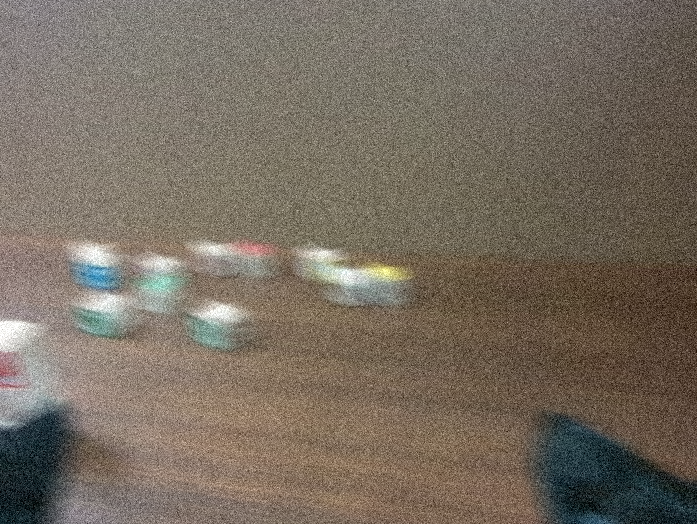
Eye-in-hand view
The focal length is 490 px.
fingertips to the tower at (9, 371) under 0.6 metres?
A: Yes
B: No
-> A
